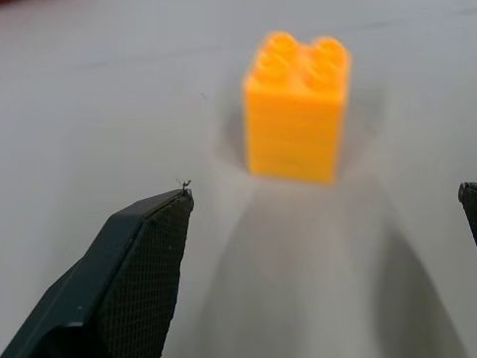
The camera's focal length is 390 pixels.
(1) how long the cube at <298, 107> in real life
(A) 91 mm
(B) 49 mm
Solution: B
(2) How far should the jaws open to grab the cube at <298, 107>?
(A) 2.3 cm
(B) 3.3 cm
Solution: B
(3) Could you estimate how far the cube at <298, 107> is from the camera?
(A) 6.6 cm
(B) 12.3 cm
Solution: B
